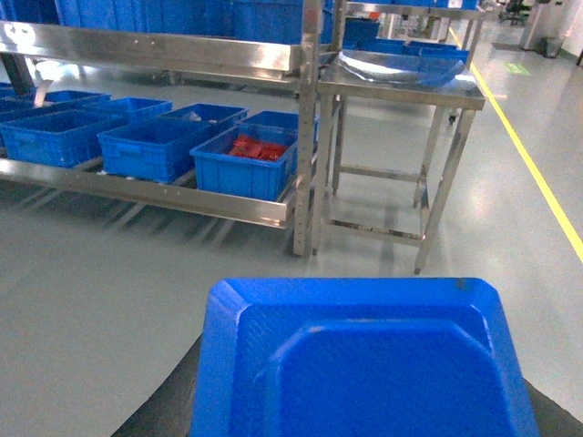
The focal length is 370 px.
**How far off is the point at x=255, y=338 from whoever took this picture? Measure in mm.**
~75 mm.

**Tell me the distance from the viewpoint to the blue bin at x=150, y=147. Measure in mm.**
~1440 mm.

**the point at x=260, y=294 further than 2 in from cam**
Yes.

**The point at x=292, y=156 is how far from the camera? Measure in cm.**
~152.6 cm.

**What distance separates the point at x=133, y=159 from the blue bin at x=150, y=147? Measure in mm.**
~115 mm.

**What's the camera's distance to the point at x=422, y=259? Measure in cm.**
~158.4 cm.

